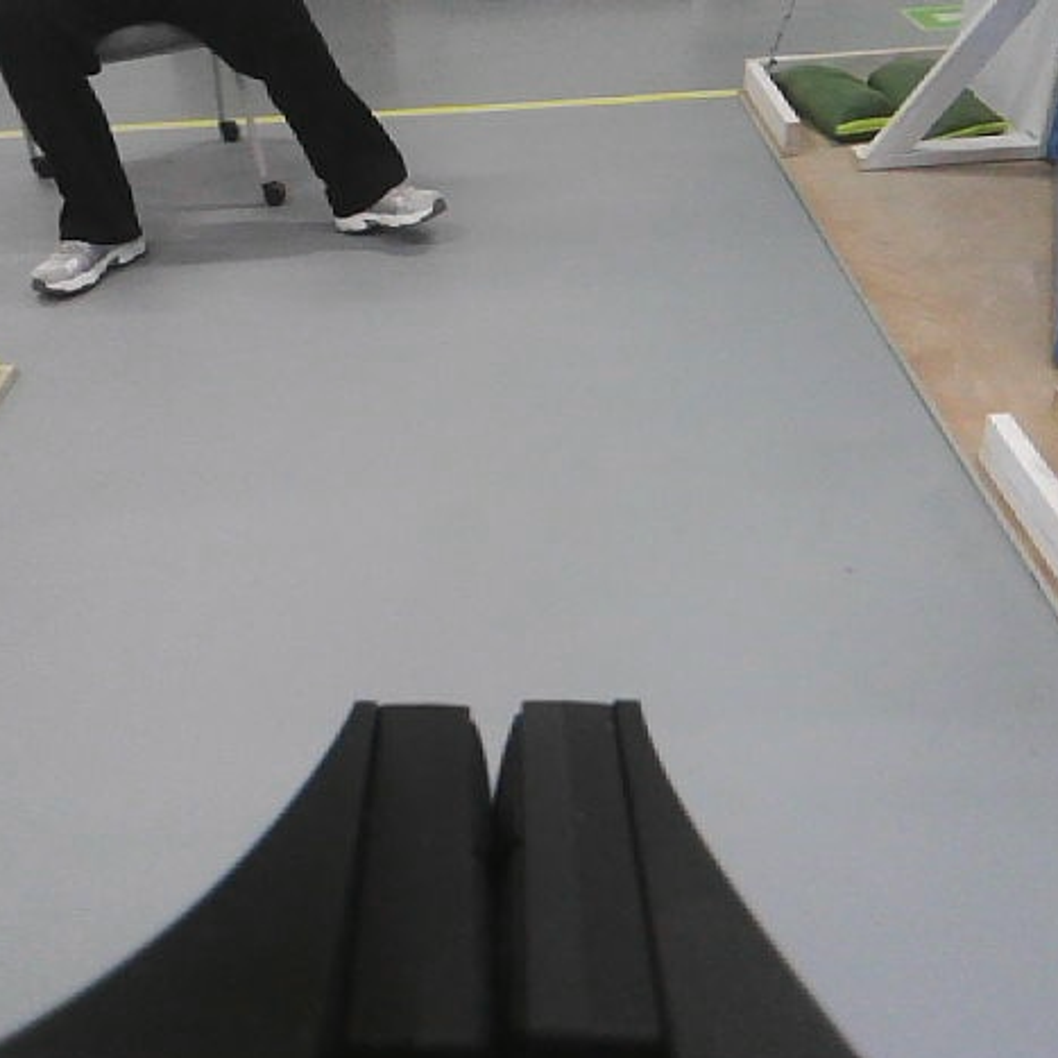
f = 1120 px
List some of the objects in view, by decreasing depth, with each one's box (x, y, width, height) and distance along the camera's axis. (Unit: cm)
green sandbag: [868, 59, 140, 79], 287.1 cm
green sandbag: [773, 66, 120, 77], 276.2 cm

